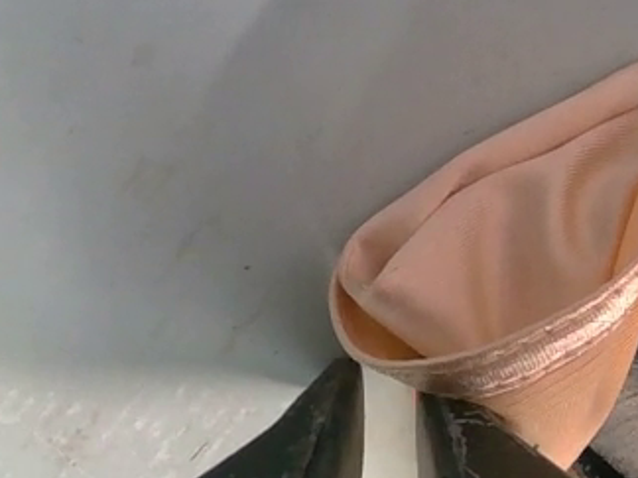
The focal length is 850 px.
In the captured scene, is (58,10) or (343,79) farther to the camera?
(343,79)

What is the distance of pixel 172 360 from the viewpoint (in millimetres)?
131

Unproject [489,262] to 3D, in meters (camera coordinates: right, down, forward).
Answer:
(0.026, 0.004, 0.126)

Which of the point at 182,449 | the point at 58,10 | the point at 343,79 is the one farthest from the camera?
the point at 182,449

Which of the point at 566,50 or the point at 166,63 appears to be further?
the point at 566,50

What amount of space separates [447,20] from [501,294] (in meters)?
0.040

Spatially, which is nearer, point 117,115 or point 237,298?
point 117,115

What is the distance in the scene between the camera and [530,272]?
12.4 centimetres

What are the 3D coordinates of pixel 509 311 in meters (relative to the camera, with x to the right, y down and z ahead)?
(0.028, 0.011, 0.124)

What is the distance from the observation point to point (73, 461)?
0.438ft

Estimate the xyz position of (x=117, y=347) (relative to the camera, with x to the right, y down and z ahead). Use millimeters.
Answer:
(-29, 16, 124)

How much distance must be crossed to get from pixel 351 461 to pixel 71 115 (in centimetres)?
8.0

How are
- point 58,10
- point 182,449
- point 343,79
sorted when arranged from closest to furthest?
point 58,10, point 343,79, point 182,449

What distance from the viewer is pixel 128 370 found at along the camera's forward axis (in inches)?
5.04

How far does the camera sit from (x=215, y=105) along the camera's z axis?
0.358ft

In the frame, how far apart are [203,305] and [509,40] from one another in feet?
0.196

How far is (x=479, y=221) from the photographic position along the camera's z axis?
128 mm

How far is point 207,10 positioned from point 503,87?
0.162ft

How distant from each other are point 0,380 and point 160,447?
0.032m

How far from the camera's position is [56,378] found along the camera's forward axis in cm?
12.3

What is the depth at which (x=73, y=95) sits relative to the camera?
100 mm

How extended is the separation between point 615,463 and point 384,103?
8.7 centimetres

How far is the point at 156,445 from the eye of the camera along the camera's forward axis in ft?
0.459
